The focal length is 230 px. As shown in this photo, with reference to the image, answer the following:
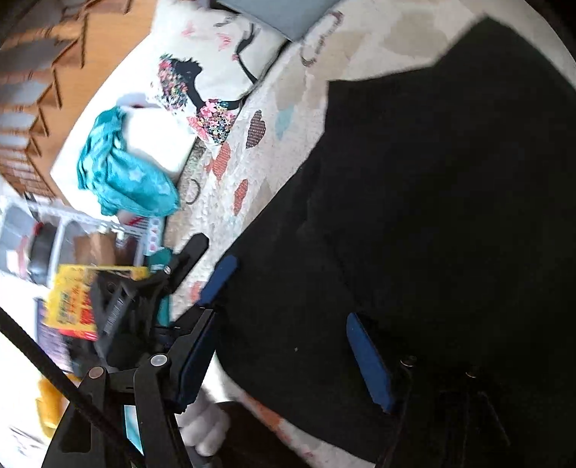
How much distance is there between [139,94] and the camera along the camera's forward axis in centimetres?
60.8

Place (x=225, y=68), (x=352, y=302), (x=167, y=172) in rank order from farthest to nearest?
(x=167, y=172), (x=225, y=68), (x=352, y=302)

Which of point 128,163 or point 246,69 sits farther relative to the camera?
point 128,163

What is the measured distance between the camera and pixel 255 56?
33.3 cm

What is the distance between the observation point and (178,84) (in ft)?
1.320

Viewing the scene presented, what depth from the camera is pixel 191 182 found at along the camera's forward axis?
63.1cm

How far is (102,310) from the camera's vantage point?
154 mm

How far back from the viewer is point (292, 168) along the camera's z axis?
0.243 meters

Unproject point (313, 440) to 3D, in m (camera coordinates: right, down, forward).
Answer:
(0.022, 0.168, 0.135)

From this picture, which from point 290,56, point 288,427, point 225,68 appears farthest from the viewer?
point 225,68

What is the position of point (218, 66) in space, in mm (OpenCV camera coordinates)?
(-131, -329, 353)

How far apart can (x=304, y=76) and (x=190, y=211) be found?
17.91 inches

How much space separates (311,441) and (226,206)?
15.59 inches

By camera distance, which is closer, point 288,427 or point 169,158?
point 288,427

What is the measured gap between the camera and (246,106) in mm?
435

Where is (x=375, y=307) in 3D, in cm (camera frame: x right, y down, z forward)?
(4.6, 3.8, 11.2)

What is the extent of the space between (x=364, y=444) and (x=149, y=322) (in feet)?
0.584

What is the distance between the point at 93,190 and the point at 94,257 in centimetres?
38.1

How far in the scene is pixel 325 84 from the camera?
210 millimetres

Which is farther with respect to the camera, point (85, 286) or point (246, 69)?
point (85, 286)

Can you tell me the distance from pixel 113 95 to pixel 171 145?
1.218 ft

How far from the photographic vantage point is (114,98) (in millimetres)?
585

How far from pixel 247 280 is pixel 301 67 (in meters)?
0.294
